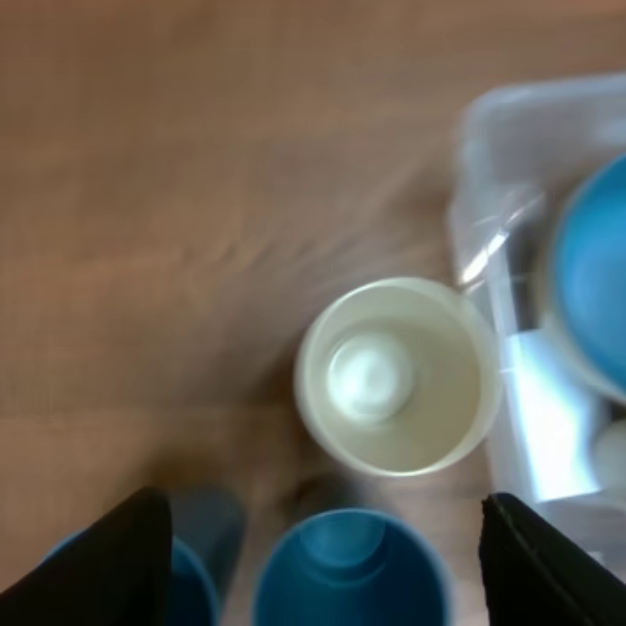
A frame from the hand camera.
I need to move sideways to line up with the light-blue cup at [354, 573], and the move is 1.5 centimeters right.
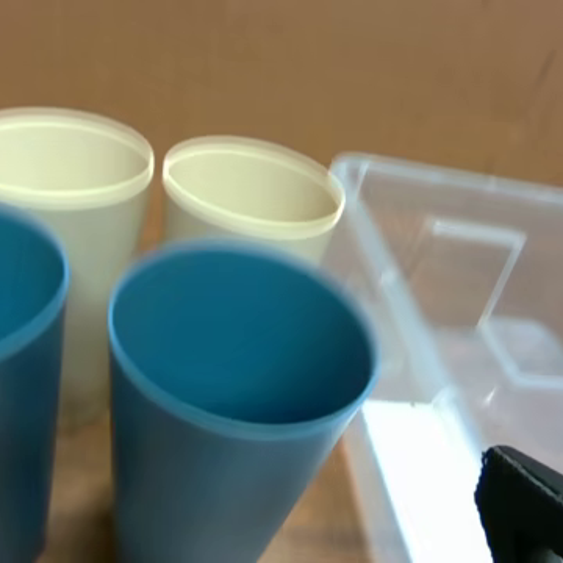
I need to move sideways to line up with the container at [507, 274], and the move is 24.2 centimeters right.
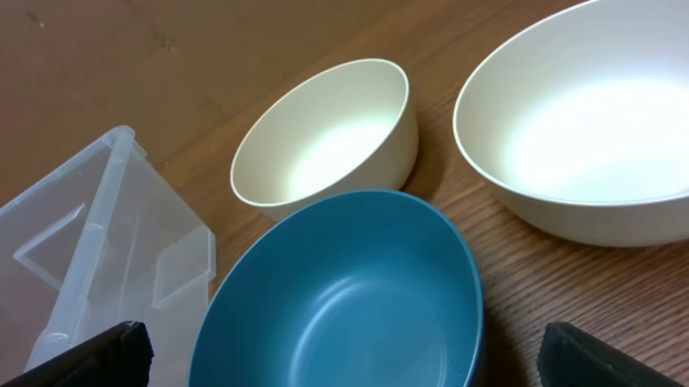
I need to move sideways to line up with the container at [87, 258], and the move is 14.2 centimeters left.
